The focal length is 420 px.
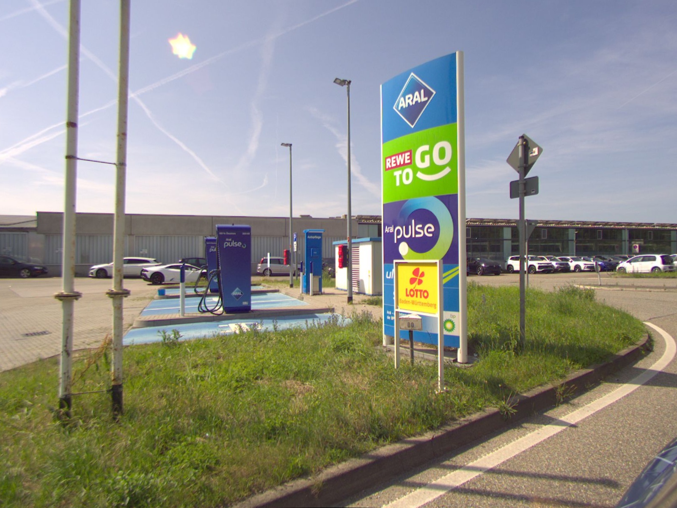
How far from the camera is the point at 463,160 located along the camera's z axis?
5334 mm

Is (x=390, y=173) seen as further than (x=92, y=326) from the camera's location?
No

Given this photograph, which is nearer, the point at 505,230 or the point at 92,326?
the point at 92,326

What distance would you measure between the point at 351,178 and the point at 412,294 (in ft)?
26.7

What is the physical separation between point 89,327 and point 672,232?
60336mm

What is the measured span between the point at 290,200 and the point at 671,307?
13.6m

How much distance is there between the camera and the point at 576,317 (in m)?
7.89

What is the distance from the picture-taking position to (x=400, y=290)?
14.6ft

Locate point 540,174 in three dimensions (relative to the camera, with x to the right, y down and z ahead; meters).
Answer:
(2.58, -0.97, 5.40)

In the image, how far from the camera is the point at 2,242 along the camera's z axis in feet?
95.8

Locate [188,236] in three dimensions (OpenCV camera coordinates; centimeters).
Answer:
(-1188, -131, 3315)

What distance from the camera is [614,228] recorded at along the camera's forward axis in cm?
4874

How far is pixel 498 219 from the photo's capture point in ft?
143

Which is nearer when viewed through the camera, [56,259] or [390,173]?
[390,173]

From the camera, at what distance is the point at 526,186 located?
552cm

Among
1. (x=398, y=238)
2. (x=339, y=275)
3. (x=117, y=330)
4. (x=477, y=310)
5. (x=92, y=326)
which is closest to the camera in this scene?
(x=398, y=238)

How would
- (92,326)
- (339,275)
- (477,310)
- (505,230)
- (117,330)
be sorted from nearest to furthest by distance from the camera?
(477,310)
(117,330)
(92,326)
(339,275)
(505,230)

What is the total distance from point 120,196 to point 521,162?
4735mm

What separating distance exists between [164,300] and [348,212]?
27.5 ft

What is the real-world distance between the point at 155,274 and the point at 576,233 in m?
41.4

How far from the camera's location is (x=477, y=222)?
43479 mm

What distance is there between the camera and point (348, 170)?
39.1ft

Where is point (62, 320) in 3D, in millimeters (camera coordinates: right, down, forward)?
(-7443, 1729, 11203)
